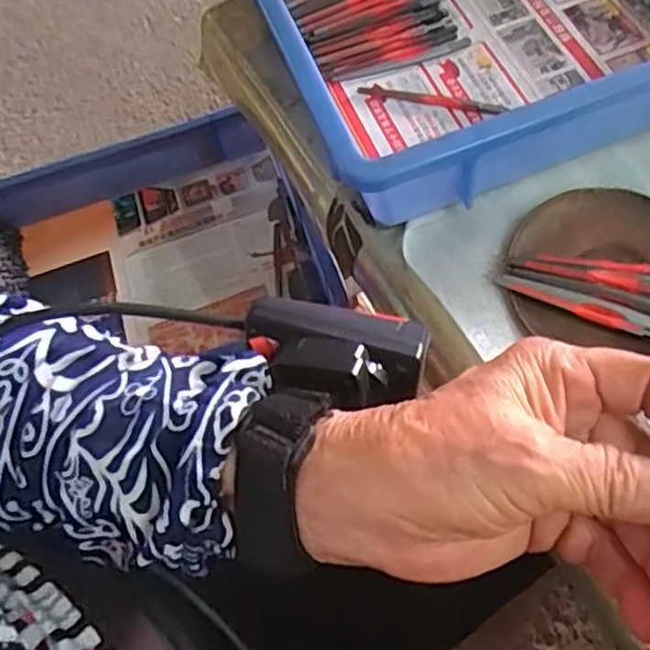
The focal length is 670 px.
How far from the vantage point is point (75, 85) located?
124.6 cm

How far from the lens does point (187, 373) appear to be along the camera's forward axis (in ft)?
0.887

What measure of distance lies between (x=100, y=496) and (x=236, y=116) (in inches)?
21.19

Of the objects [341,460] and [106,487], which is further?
[106,487]

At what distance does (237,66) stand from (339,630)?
1.211 feet

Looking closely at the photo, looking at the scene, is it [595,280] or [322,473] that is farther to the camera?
[595,280]

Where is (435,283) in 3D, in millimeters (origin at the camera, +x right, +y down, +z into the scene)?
(63, -24, 368)

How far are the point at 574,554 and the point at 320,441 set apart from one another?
0.100 meters

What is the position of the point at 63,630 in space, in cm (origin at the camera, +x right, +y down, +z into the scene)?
(-9.6, 11.4, 29.8)

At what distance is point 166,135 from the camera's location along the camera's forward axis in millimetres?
723

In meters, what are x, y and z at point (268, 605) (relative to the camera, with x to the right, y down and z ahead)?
(-0.028, 0.157, 0.419)

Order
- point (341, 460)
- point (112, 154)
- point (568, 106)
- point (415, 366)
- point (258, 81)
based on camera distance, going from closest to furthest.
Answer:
point (341, 460), point (415, 366), point (568, 106), point (258, 81), point (112, 154)

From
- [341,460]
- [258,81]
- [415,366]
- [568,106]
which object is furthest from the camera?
[258,81]

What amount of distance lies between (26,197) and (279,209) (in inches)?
10.07

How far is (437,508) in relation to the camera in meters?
0.204

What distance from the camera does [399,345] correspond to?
0.830ft

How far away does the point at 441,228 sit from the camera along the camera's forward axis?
0.380 m

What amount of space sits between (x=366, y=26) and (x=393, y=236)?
0.531 ft

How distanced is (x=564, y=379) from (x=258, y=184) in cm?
60.3

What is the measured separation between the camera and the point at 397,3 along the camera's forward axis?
0.445 m

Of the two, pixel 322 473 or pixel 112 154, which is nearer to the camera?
pixel 322 473

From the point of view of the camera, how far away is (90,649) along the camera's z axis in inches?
11.59

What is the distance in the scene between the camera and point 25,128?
4.002ft
